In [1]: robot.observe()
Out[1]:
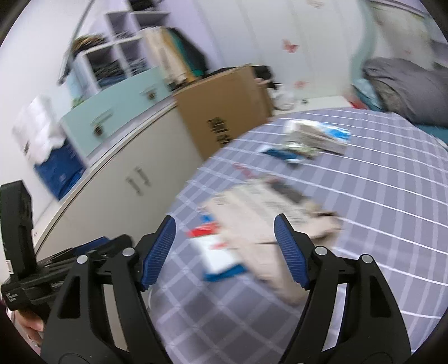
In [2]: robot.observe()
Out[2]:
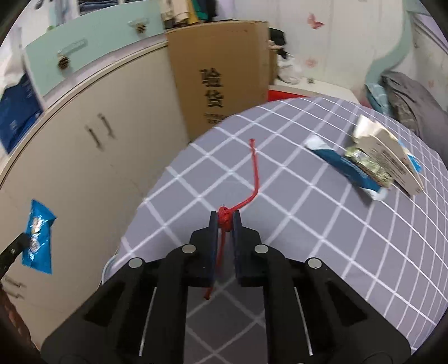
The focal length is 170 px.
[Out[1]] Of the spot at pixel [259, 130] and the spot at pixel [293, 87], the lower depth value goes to the spot at pixel [259, 130].
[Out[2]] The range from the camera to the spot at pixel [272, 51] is 84.7 cm.
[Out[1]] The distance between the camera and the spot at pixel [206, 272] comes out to 17.2 cm.
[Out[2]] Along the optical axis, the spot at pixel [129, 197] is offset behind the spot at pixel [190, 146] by 56.0 cm.
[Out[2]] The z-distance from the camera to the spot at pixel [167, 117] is 87.3 cm.
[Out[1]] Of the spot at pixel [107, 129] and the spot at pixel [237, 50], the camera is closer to the spot at pixel [107, 129].
